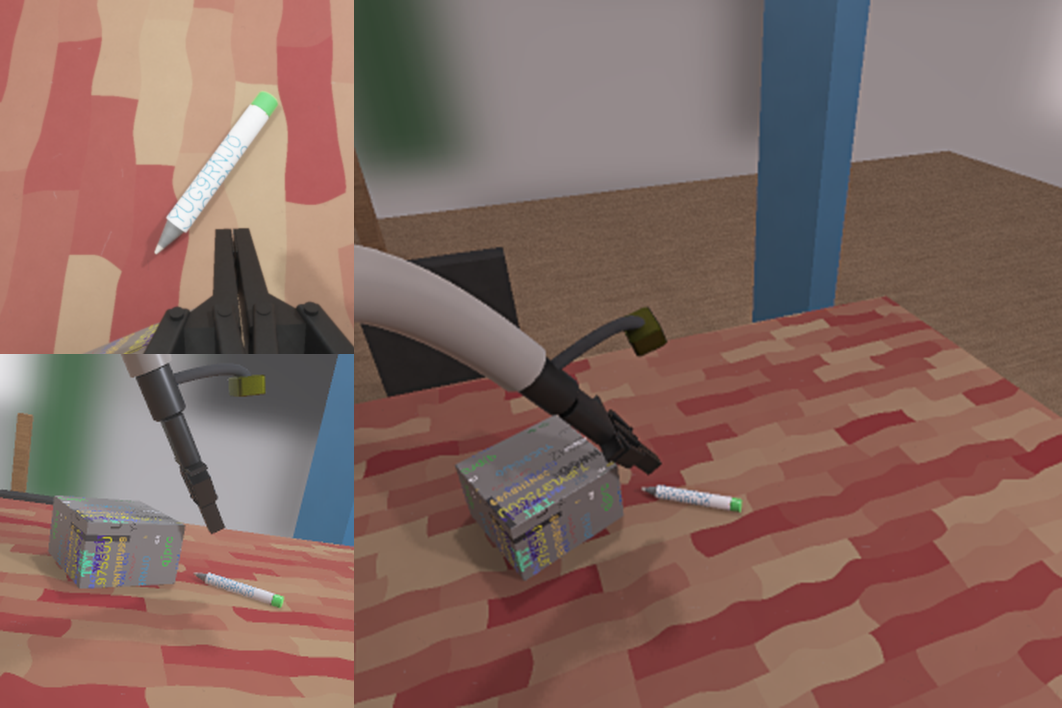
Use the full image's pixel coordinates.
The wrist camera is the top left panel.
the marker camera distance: 26 cm
